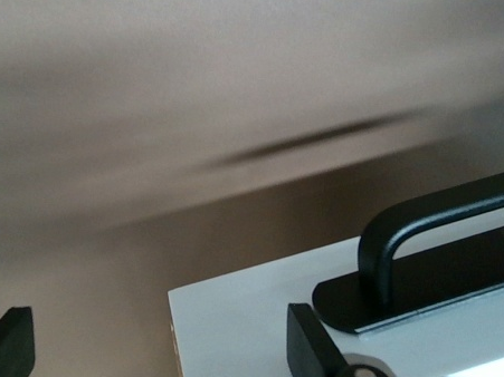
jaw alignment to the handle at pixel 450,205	Right 112 mm and up 40 mm
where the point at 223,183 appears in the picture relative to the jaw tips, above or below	Above
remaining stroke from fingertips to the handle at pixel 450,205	8 mm
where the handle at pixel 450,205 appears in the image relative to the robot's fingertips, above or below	Above
